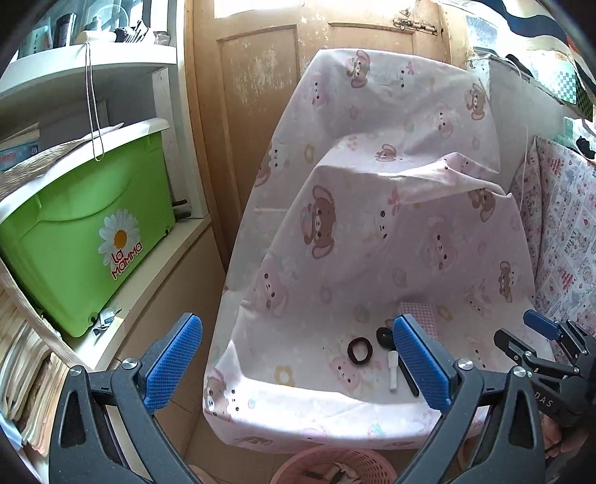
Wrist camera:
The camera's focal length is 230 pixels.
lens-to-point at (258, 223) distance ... 369 mm
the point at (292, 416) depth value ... 211 mm
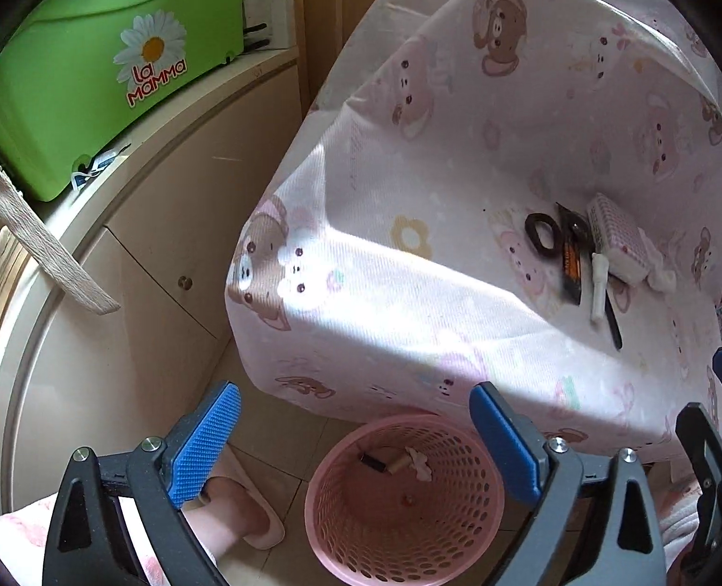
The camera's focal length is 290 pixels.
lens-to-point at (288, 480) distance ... 447 mm
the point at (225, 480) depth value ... 372 mm
